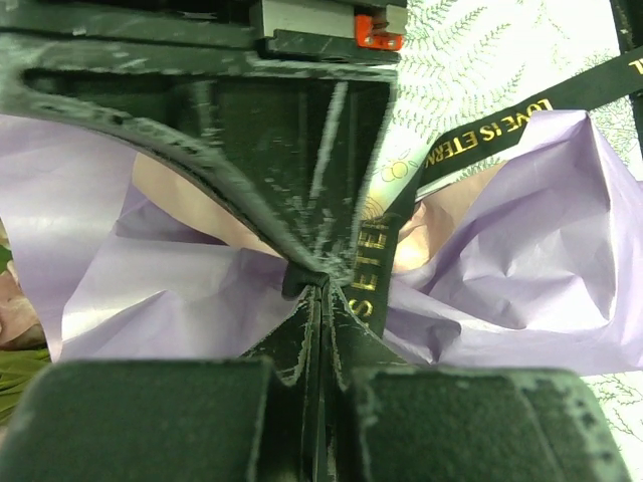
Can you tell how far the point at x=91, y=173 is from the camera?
19.7 cm.
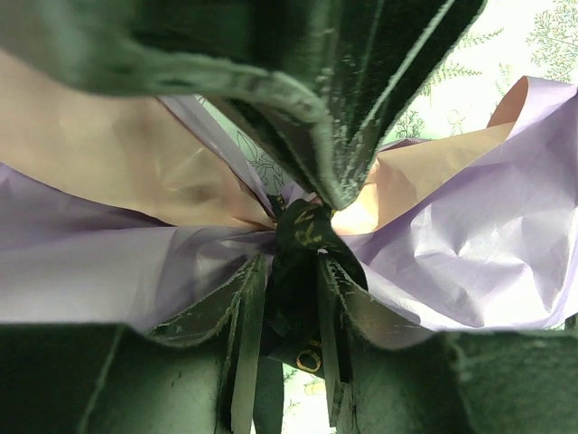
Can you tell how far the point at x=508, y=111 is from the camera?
15.5 cm.
